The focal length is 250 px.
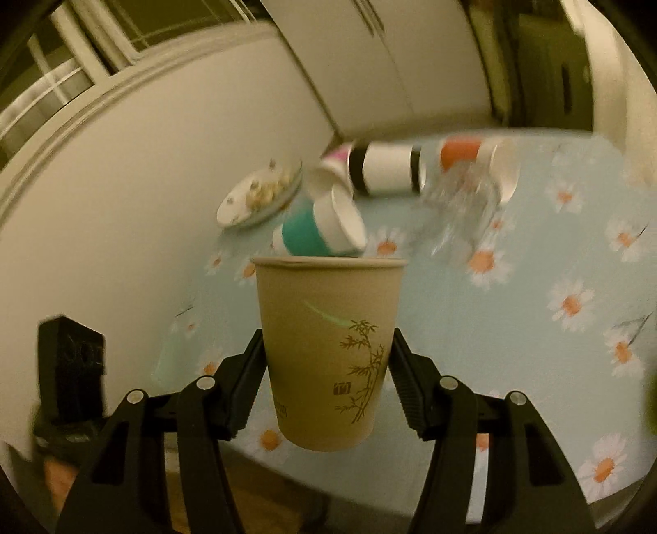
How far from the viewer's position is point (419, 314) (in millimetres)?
212

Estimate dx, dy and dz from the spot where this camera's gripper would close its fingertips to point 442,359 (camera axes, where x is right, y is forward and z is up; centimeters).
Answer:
(9.3, 4.9, -3.3)

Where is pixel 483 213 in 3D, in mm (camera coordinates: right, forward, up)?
(142, 190, 53)

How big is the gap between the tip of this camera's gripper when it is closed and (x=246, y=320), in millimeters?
205

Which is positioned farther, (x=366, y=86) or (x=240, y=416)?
(x=366, y=86)

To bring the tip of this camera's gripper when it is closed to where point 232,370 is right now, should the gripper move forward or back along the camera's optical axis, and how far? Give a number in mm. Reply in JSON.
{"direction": "back", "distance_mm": 45}

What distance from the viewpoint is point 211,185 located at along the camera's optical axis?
754mm

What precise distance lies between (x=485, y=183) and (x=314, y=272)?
20.1 centimetres

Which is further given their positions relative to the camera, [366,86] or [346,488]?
[366,86]

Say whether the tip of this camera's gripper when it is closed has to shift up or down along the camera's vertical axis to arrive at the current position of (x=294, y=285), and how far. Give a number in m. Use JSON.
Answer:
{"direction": "up", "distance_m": 0.032}

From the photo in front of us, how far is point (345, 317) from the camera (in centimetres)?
8.2

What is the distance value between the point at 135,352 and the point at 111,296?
0.166 m

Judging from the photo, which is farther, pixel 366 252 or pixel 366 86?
pixel 366 86

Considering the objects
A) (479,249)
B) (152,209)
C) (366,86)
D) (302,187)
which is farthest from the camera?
(366,86)

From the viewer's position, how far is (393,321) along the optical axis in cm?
9.5

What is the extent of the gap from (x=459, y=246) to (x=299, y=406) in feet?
0.705

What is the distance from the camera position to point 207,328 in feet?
1.096

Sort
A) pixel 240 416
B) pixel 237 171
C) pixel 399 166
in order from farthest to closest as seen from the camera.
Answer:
pixel 237 171 → pixel 399 166 → pixel 240 416

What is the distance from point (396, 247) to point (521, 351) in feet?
0.551

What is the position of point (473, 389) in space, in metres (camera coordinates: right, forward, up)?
(0.112, 0.152, -0.088)

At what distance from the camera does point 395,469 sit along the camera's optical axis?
14.1cm

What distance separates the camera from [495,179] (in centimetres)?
19.0

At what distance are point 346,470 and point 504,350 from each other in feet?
0.515

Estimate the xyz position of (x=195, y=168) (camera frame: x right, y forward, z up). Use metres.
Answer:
(-0.422, 0.691, 0.341)

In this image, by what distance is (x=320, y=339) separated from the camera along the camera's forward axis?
8.3 centimetres

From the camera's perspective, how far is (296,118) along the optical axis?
1.164m

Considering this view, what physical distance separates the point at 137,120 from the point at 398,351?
84.3 cm
